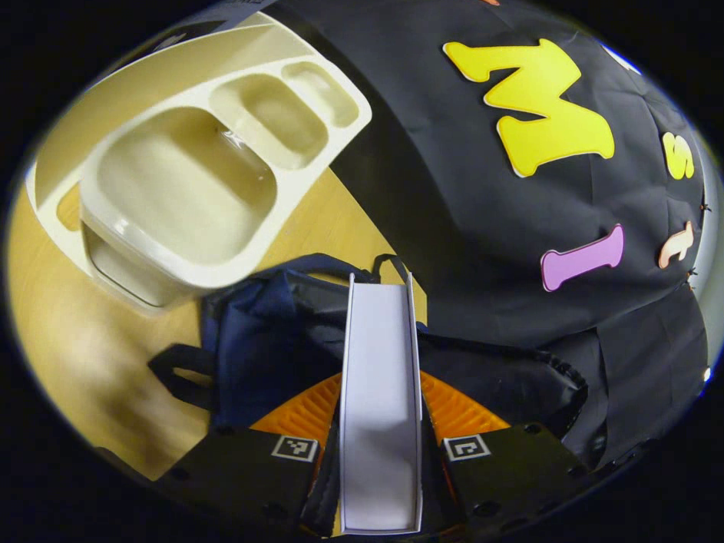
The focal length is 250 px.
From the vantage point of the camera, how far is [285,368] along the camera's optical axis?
0.669ft

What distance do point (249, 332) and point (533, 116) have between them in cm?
57.1

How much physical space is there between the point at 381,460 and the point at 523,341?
0.707 metres

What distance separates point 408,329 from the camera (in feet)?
0.435

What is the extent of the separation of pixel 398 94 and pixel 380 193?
0.238 metres

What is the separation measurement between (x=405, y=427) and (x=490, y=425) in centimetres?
3.9

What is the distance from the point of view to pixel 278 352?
0.208m

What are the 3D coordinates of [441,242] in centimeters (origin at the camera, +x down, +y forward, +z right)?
(-7.8, 54.1, 18.5)

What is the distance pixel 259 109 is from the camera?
12.6 cm

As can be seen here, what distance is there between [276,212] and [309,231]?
10.19 inches

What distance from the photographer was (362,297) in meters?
0.151

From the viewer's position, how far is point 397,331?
132mm

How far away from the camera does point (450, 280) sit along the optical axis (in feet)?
2.117

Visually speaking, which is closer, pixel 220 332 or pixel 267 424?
pixel 267 424

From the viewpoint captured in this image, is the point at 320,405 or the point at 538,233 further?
the point at 538,233

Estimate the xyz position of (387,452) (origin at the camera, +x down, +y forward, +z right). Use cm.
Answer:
(9.2, 7.9, 0.9)

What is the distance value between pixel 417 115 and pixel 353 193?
23.6 centimetres

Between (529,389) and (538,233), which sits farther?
(538,233)

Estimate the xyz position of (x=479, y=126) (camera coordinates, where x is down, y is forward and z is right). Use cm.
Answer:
(-29.5, 32.0, 20.1)

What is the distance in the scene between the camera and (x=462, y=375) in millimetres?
210

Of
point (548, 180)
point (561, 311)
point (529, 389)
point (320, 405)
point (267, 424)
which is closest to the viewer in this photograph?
point (267, 424)

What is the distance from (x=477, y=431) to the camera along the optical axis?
0.069 meters

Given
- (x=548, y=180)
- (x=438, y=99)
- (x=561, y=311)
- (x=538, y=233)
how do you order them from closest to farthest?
(x=438, y=99), (x=548, y=180), (x=538, y=233), (x=561, y=311)
